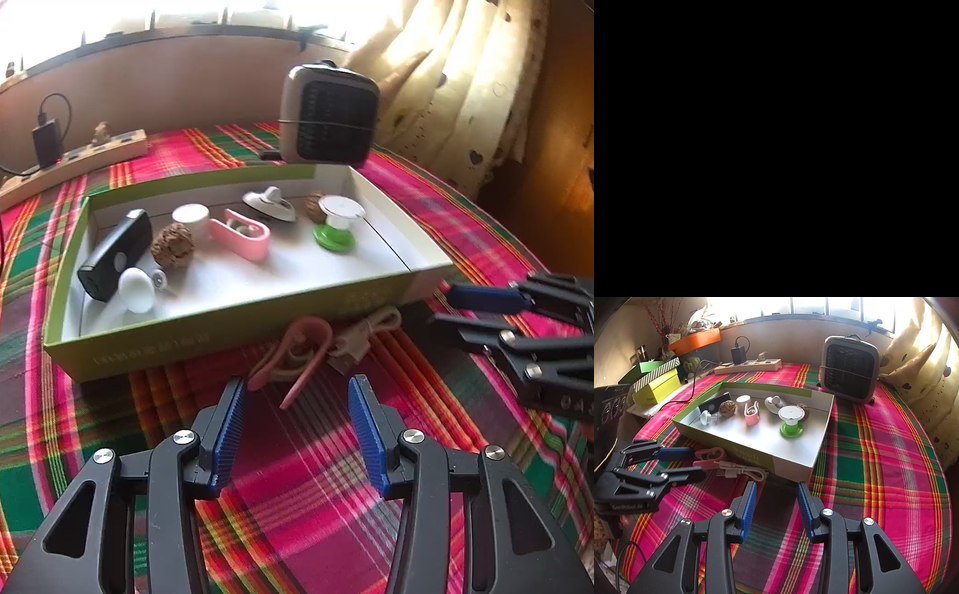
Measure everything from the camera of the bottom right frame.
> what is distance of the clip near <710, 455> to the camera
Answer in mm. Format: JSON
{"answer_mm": 168}
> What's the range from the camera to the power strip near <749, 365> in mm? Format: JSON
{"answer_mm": 409}
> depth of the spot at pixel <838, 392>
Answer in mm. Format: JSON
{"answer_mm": 245}
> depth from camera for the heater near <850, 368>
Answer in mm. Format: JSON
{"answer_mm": 199}
